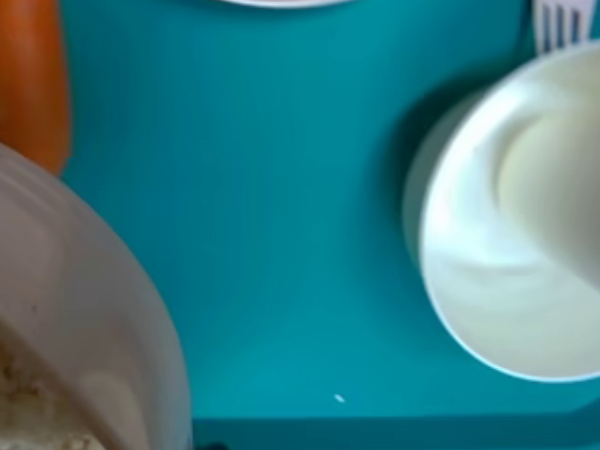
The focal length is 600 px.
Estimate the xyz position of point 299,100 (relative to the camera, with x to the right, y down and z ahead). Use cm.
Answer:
(-0.1, -4.8, 24.2)

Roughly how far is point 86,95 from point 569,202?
0.568 feet

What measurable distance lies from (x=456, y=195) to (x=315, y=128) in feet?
0.210

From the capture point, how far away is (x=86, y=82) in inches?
8.76

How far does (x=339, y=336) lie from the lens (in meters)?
0.270

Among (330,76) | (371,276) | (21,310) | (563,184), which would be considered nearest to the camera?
(21,310)

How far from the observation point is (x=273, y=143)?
0.800 ft

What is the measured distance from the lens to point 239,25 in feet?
0.760

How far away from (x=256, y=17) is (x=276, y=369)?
147 millimetres

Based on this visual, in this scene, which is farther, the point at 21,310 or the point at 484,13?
the point at 484,13

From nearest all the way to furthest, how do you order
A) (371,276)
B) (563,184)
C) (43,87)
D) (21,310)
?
(21,310), (43,87), (563,184), (371,276)

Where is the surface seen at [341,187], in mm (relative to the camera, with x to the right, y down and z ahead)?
(16, -15, 254)

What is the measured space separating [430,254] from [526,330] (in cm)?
7.3

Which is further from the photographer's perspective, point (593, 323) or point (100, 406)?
point (593, 323)

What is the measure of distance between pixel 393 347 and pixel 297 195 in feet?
0.272

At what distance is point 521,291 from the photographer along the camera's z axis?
27.7 centimetres

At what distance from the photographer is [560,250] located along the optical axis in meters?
0.224

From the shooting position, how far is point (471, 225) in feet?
0.871

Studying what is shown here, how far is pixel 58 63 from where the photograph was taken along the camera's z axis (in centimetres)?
19.9

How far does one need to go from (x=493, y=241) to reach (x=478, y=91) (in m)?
0.062

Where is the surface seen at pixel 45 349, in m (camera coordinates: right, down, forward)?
(-0.028, 0.014, 0.063)

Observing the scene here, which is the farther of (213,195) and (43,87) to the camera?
(213,195)

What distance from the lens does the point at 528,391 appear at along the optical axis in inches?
11.62
